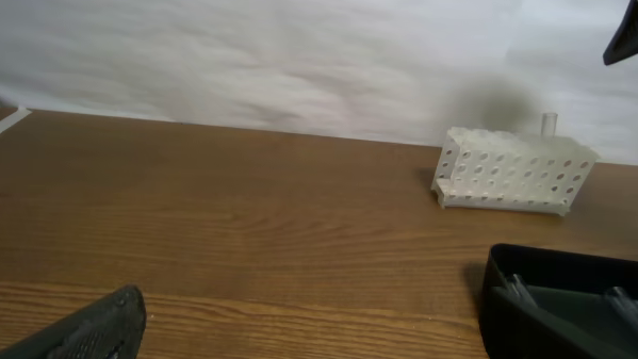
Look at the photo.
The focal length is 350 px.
camera depth of pixel x=443, y=94	59.7 centimeters
true distance pixel x=624, y=240 to pixel x=14, y=287	67.4 centimeters
greater camera distance (pixel x=510, y=172, pixel x=314, y=165)	pixel x=314, y=165
